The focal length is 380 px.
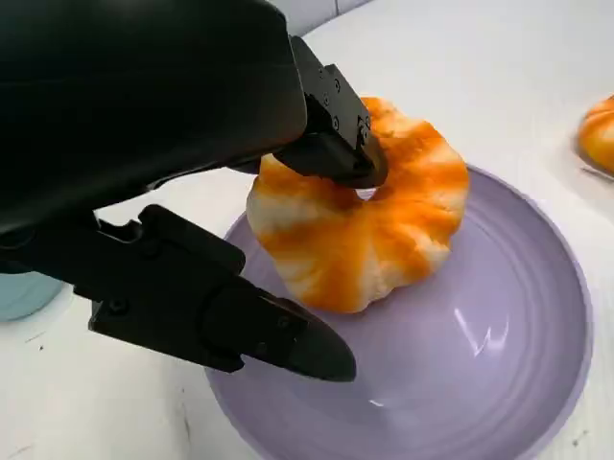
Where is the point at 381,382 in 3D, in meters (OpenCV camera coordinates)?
(0.036, 0.078, 0.194)

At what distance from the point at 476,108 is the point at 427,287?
170 millimetres

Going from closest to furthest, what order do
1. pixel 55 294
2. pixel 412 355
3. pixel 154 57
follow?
pixel 154 57 → pixel 412 355 → pixel 55 294

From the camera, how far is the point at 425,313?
21.0 cm

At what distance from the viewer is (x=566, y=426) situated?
0.170 metres

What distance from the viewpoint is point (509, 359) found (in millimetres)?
186

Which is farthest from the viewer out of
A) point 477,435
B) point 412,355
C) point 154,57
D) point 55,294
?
point 55,294

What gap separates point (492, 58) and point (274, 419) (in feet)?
1.126

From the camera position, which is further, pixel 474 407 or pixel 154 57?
pixel 474 407

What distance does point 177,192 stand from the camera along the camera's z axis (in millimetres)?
315

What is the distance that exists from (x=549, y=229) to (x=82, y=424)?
0.933 ft

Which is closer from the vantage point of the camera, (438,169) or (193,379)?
(438,169)

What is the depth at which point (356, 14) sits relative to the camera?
17.05 inches

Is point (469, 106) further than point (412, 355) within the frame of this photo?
Yes

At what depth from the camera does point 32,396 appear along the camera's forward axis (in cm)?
23.2

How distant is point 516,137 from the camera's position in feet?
0.911

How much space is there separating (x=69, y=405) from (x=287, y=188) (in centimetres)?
19.7

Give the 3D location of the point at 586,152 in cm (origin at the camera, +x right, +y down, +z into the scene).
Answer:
(18.4, -5.3, 25.0)

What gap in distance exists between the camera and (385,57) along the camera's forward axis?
37.1 centimetres

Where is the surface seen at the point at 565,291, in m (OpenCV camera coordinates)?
(0.127, 0.030, 0.187)

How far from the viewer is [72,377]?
234 mm

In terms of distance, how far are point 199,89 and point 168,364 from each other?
204mm

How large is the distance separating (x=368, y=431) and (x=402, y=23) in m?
0.397
